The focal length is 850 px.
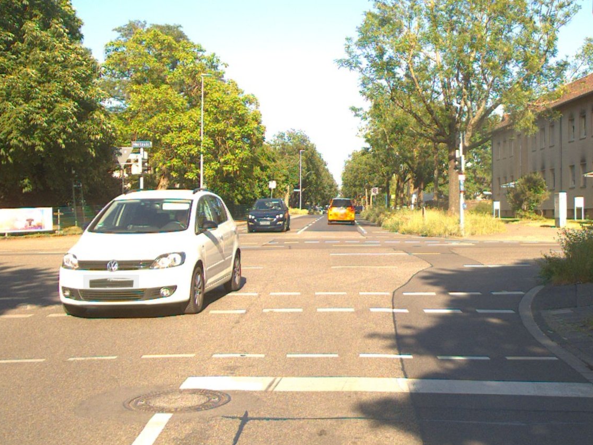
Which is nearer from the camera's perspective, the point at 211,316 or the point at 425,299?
the point at 211,316

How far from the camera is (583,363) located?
7812 mm

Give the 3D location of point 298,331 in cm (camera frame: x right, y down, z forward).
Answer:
(3, 117, 966)

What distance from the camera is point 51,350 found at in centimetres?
884

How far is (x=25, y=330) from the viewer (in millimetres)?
10373

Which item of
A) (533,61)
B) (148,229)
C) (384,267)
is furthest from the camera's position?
(533,61)

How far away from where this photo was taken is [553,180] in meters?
56.2

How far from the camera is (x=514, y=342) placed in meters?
8.80

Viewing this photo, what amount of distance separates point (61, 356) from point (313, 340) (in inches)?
98.9

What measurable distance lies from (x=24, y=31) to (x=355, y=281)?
20.2 meters

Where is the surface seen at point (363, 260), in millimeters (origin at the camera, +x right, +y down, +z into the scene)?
(1599, 861, 20133)

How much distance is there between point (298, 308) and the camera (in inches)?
452

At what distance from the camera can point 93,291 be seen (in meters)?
11.0

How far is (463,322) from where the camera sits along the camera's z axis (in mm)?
10215

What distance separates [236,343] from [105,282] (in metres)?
2.91

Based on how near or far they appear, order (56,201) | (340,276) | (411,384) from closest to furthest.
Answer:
(411,384)
(340,276)
(56,201)

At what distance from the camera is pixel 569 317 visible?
33.8 feet

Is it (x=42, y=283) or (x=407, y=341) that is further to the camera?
(x=42, y=283)

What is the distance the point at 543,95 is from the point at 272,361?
3169cm

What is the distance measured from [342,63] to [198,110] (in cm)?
1704

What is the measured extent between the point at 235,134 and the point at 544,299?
41.9 meters

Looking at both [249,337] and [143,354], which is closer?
[143,354]

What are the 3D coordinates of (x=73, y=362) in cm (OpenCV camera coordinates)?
(-207, 124, 820)
